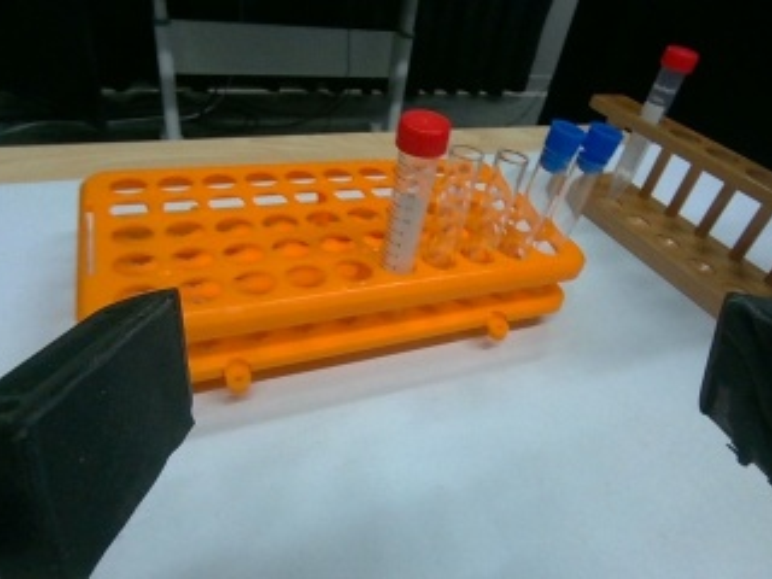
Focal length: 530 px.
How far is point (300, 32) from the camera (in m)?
1.634
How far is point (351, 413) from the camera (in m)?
0.239
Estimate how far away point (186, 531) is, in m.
0.186
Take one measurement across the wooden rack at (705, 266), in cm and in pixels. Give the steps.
Physical size ≈ 9.2 cm
Opposite edges: (694, 299), (763, 167)
Apparent size = √((763 - 694)² + (299 - 167)²) = 149 px
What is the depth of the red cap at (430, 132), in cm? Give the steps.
Physical size ≈ 2.0 cm
Opposite edges: (396, 132), (449, 132)
Apparent size = 449 - 396 = 53 px
Depth = focal length × physical size / apparent size = 530 × 2.0 / 53 = 20.0 cm
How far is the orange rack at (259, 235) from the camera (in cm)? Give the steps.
Physical size ≈ 23.9 cm
Opposite edges: (79, 285), (583, 264)
Apparent size = √((583 - 79)² + (285 - 264)²) = 504 px
Depth = focal length × physical size / apparent size = 530 × 23.9 / 504 = 25.1 cm
